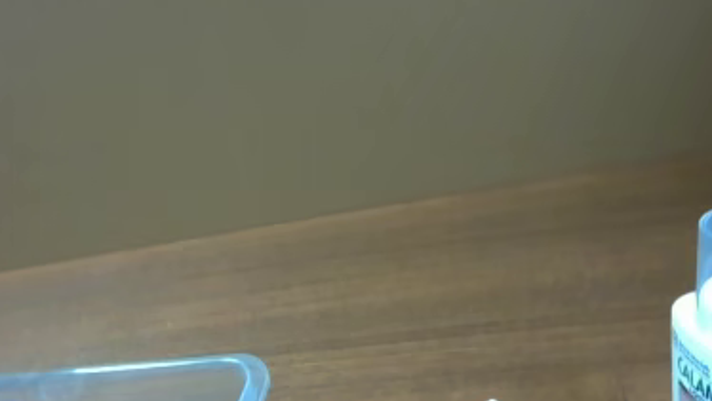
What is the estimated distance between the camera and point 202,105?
0.604 m

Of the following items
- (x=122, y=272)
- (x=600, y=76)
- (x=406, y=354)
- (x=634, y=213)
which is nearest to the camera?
(x=406, y=354)

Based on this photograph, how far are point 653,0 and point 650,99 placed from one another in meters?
0.087

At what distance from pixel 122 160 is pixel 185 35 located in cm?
15.1

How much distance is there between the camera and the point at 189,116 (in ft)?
2.000

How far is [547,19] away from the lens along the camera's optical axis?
1.801 ft

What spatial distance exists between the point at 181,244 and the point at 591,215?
411 mm

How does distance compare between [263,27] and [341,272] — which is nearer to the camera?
[341,272]

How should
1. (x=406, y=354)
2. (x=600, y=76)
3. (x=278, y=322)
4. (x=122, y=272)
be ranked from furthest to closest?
1. (x=122, y=272)
2. (x=600, y=76)
3. (x=278, y=322)
4. (x=406, y=354)

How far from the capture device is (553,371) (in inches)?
14.30

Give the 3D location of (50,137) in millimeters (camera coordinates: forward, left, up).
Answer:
(629, 314, 64)

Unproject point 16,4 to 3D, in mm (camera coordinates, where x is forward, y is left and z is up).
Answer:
(574, 317, 182)

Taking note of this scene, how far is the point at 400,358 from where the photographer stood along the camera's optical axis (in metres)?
0.407

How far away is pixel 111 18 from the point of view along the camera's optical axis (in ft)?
1.882

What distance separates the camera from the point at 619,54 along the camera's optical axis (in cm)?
55.7

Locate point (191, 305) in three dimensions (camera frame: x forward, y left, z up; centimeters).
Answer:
(53.6, 14.5, -9.2)

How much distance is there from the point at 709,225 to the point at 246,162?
18.57 inches

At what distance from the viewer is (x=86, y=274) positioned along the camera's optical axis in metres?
0.643

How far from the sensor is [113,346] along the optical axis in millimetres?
500

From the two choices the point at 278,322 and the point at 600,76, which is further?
the point at 600,76

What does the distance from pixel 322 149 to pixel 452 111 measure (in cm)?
13.1

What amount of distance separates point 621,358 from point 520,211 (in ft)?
0.709

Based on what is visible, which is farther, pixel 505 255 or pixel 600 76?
pixel 600 76
